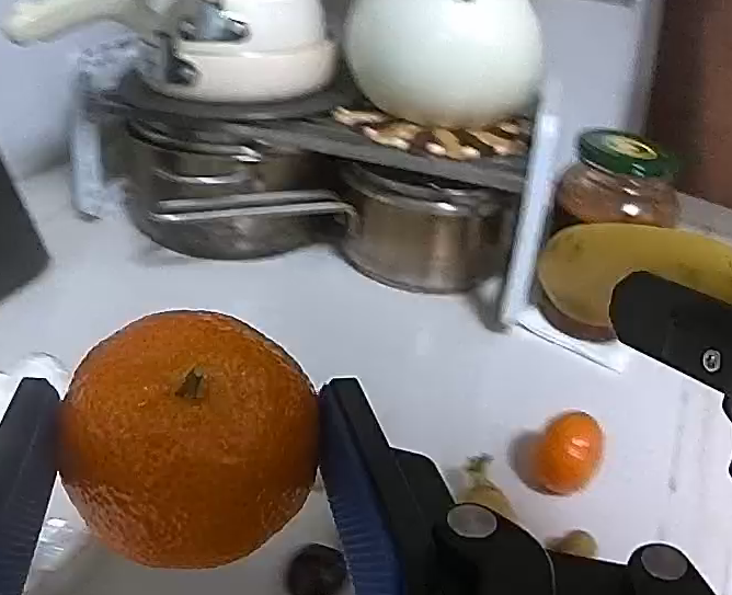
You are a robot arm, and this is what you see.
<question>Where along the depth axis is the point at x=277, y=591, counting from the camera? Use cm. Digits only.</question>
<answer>30.2</answer>
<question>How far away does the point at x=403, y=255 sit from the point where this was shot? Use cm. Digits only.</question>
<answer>53.7</answer>
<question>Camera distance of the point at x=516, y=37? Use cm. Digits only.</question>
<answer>46.8</answer>
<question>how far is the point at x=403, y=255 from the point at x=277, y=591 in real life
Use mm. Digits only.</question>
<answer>299</answer>
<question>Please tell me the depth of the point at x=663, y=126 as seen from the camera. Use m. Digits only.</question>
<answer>0.529</answer>
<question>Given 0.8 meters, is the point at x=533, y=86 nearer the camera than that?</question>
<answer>yes</answer>
